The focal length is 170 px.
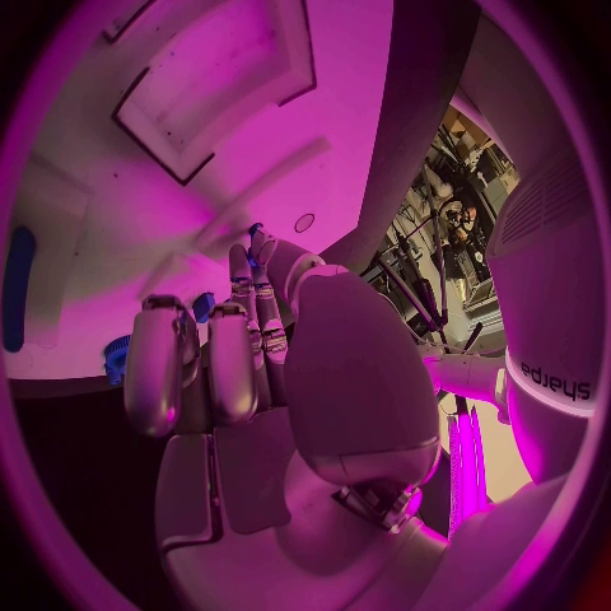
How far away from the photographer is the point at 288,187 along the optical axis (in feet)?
0.36

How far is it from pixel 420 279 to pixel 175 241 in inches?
32.87

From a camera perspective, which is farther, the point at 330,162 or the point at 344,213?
the point at 344,213

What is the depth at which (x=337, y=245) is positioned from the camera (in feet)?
0.93

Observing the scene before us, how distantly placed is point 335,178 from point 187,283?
148 mm

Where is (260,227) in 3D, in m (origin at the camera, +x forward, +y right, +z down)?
(0.122, -0.031, -0.047)

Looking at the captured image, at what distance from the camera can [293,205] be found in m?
0.13

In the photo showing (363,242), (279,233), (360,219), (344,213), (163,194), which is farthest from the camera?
(363,242)

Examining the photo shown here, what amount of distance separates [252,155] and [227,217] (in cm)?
3.7

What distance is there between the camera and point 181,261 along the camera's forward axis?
0.11 metres

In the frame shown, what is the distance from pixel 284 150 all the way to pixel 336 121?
0.04 metres

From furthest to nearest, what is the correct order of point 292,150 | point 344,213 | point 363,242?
point 363,242
point 344,213
point 292,150

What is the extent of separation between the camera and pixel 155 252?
9.0cm

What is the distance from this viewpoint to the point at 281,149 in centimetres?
8.9

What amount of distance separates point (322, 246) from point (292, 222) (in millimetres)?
100

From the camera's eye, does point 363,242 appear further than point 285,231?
Yes

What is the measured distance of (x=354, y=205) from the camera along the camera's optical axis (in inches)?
7.56

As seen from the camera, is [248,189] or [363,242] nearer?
[248,189]

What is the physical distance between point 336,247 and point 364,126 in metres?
0.20

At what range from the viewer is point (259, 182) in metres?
0.10

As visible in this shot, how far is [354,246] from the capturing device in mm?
340

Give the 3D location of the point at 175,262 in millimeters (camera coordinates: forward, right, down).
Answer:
(106, -93, -25)

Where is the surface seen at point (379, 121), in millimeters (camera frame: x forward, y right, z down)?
(101, 65, -120)
